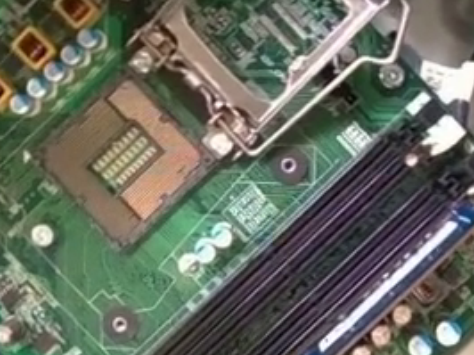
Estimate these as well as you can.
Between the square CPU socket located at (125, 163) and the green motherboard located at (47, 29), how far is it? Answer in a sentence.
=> As the crow flies, the green motherboard to the square CPU socket is 49 millimeters.
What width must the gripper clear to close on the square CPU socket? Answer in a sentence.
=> The square CPU socket is roughly 39 millimeters across.
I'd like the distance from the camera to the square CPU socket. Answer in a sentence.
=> The camera's distance to the square CPU socket comes out to 225 millimeters.
